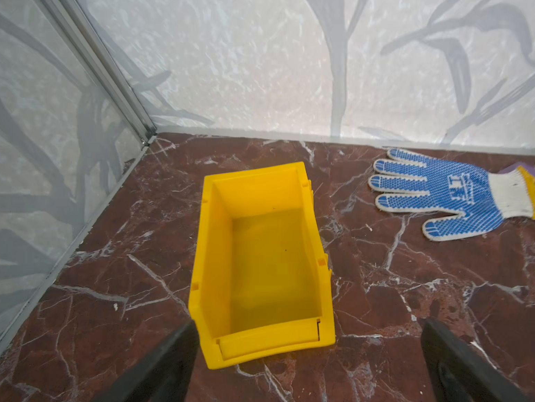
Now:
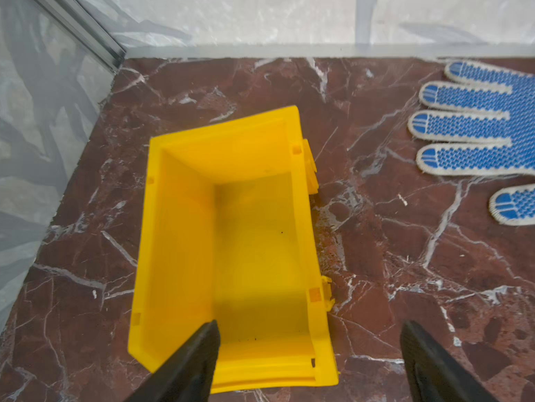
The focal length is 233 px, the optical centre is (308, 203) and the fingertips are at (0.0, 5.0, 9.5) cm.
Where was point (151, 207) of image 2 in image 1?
[206, 219]
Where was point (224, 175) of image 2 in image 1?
[243, 210]
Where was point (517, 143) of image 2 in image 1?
[433, 193]
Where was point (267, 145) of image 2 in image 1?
[281, 186]
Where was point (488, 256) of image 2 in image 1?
[426, 261]
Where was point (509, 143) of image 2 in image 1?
[429, 194]
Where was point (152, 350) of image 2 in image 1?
[207, 319]
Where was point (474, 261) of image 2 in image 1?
[417, 264]
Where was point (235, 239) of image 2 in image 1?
[247, 256]
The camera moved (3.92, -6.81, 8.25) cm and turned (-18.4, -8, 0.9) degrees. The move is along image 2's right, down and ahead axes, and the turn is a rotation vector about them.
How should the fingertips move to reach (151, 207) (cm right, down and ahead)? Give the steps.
In image 1: (206, 219)
Lens distortion: small
Without the rotation = (206, 219) rotated by (18.4, 8, -0.9) degrees = (240, 145)
Parallax in x = 240 - 151 = 89 px
Pixels from centre = 240 - 308 = -68 px
Depth = (focal length · move right - pixels from centre · move ahead) / parallax = (233 · 3.92 - (-68) · 8.25) / 89 = (913.36 - (-561)) / 89 = 1474.36 / 89 = 16.6 cm
Right of the camera = (x - centre x) · depth / focal length = (151 - 308) · 16.6 / 233 = -11.2 cm
Down from the camera = (y - centre y) · depth / focal length = (207 - 203) · 16.6 / 233 = 0.3 cm
Offset = (right, down, depth) - fingertips = (-11.2, 0.3, 16.6) - (0.0, 5.0, 9.5) = (-11.2, -4.7, 7.1) cm
Between the fingers? no
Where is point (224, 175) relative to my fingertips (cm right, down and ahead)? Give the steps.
In image 1: (243, 210)
Lens distortion: small
Without the rotation = (243, 210) rotated by (18.4, 8, -0.9) degrees = (275, 135)
Parallax in x = 275 - 224 = 51 px
Pixels from centre = 275 - 308 = -33 px
Depth = (focal length · move right - pixels from centre · move ahead) / parallax = (233 · 3.92 - (-33) · 8.25) / 51 = (913.36 - (-272.25)) / 51 = 1185.61 / 51 = 23.2 cm
Right of the camera ≈ -8.4 cm
Down from the camera ≈ -2.6 cm
Offset = (right, down, depth) - fingertips = (-8.4, -2.6, 23.2) - (0.0, 5.0, 9.5) = (-8.4, -7.6, 13.7) cm
Between the fingers? no
